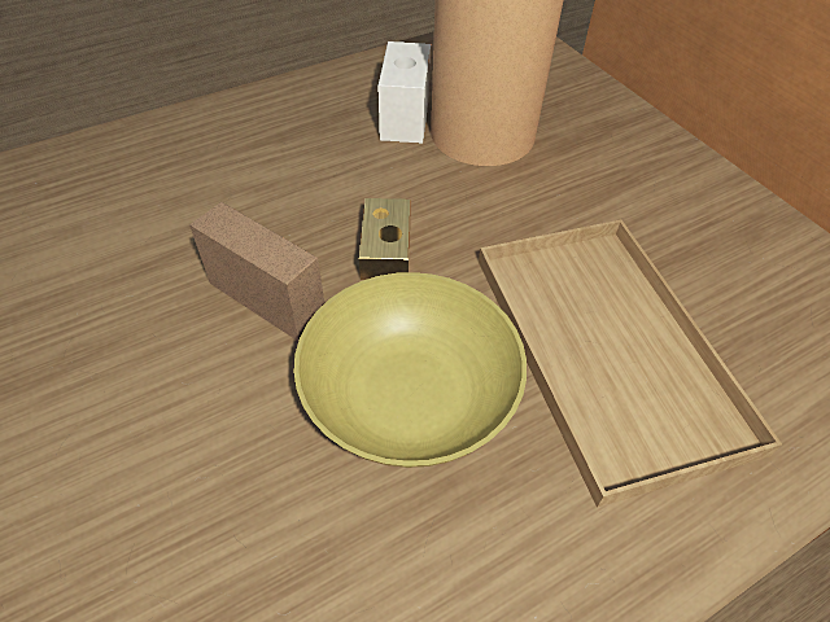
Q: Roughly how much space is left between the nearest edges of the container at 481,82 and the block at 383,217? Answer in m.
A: 0.090
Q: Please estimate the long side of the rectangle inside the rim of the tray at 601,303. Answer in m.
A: 0.198
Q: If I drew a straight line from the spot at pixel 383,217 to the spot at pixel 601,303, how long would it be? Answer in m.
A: 0.177
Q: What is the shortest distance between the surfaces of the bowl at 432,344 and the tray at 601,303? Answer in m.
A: 0.021
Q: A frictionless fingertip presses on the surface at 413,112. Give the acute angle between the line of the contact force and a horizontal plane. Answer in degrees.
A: 0
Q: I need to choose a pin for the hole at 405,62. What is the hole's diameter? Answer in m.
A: 0.020
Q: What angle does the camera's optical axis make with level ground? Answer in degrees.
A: 51
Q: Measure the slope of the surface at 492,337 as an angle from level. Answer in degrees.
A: 55
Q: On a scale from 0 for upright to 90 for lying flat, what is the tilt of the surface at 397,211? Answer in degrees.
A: 90
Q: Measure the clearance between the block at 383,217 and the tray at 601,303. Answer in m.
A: 0.054
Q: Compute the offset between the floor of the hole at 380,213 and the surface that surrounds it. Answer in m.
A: 0.004
